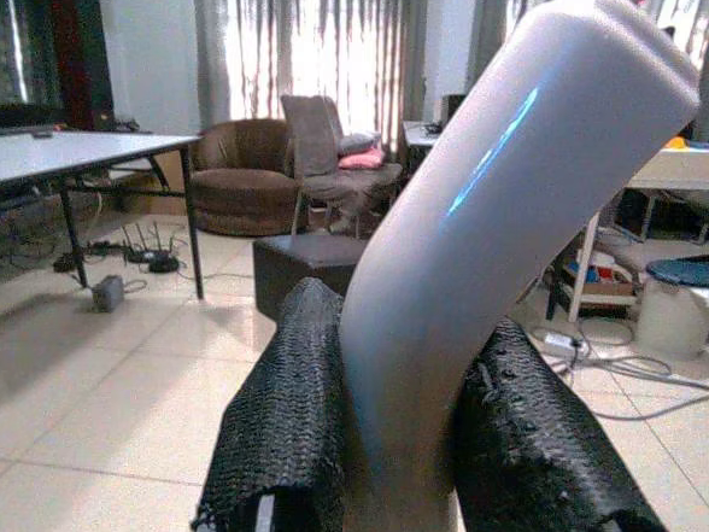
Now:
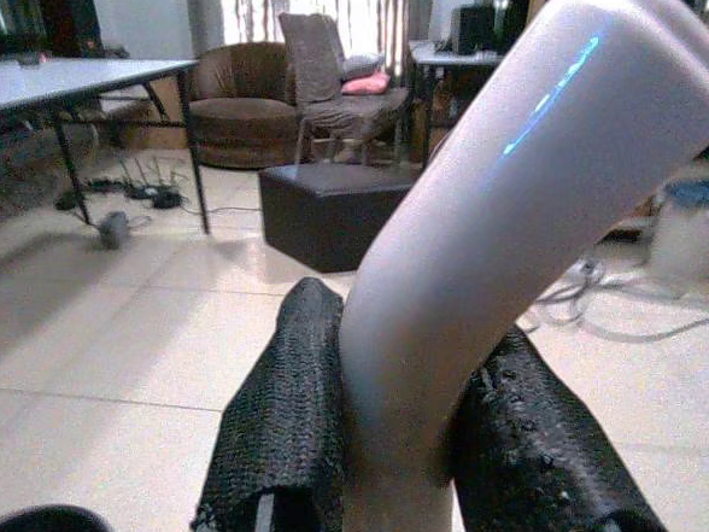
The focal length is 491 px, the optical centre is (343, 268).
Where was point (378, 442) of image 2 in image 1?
on the gripper
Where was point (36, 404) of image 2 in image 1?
[12, 472]
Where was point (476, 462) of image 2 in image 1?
on the gripper
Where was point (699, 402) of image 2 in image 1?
[691, 485]
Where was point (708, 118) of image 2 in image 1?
on the gripper
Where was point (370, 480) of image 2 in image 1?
on the gripper
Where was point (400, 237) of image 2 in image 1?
on the gripper
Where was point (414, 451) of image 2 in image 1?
on the gripper
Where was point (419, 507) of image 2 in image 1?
on the gripper
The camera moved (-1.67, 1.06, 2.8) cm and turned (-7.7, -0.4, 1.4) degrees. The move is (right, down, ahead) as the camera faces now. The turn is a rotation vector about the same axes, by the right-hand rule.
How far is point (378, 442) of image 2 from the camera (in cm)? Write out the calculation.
In image 1: it moves with the camera, so can't triangulate
Depth by eye ≈ 7.0 cm
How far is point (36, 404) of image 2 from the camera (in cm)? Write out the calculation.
In image 1: (12, 472)
Lens distortion: small
Corrected for the turn = (12, 472) rotated by (7.7, 0.4, -1.4) degrees = (36, 405)
Parallax in y = 405 - 404 = 1 px, too small to triangulate
Depth by eye ≈ 107.6 cm
